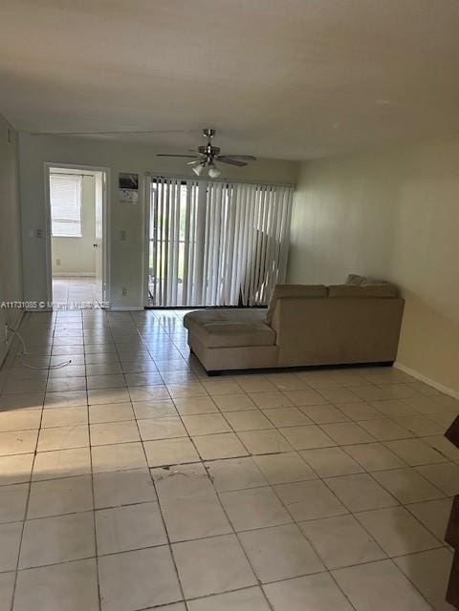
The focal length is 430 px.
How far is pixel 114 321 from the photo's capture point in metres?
5.77

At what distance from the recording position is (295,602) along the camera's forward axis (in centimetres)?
168

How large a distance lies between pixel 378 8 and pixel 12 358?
3936 mm

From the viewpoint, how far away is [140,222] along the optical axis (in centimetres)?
627

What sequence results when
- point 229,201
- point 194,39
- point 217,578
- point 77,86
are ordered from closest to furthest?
point 217,578, point 194,39, point 77,86, point 229,201

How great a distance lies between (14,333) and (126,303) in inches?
77.8

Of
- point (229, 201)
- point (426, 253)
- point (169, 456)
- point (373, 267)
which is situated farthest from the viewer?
point (229, 201)

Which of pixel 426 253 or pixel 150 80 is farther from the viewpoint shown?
pixel 426 253

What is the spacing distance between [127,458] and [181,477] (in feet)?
1.21

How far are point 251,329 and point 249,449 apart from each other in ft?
4.90

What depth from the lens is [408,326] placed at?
14.5ft

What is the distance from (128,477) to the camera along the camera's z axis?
2.39 m

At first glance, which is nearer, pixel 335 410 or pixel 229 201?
pixel 335 410

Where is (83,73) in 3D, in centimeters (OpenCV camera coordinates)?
(-96, -154, 287)

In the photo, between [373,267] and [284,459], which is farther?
[373,267]

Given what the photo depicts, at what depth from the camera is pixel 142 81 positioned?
298cm

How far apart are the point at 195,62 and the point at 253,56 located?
367 millimetres

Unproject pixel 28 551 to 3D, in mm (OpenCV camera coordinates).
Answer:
(-854, 1045, 1844)

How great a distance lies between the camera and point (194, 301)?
6770mm

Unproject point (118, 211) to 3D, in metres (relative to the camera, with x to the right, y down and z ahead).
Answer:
(-1.58, -1.33, 6.14)

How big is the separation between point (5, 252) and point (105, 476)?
2.83 metres

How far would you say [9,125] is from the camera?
4695 mm

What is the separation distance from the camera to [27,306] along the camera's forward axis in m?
5.88
